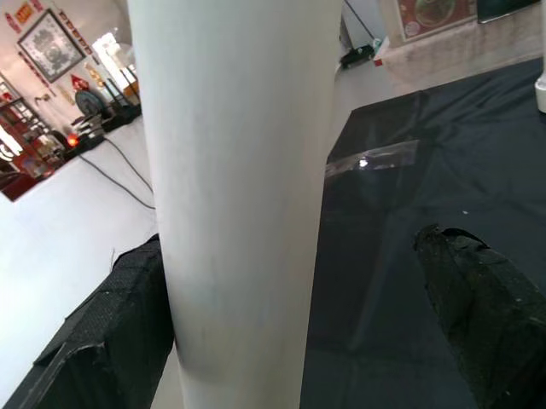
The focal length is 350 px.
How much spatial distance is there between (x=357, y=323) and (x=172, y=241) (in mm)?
301

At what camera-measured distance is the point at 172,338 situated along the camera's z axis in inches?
3.33

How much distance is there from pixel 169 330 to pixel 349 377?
0.257m

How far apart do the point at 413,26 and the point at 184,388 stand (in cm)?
107.3

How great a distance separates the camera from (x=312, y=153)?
0.215 feet

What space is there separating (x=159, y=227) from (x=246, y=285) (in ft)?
0.070

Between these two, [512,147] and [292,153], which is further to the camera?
[512,147]

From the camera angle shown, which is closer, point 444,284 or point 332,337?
point 444,284

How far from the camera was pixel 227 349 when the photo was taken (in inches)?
2.91

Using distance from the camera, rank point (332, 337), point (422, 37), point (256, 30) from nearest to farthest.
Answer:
point (256, 30) → point (332, 337) → point (422, 37)

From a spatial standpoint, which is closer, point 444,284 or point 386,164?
point 444,284

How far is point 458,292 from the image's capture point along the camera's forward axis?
0.255 feet

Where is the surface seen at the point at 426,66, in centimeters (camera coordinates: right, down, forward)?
(41.0, -37.7, 94.1)

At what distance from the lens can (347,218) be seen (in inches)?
18.18

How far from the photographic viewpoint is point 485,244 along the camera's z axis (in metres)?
0.083

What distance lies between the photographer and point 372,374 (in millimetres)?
286

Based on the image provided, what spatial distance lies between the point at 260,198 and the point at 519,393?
0.058 m

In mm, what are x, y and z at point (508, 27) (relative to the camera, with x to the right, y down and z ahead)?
(556, -422, 826)

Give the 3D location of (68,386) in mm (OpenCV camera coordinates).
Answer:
(-33, 29, 55)

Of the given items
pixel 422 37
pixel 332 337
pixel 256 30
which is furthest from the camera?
pixel 422 37

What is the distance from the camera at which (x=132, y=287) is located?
7.0cm

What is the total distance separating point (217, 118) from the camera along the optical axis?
0.185ft

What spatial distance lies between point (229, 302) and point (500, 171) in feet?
1.413
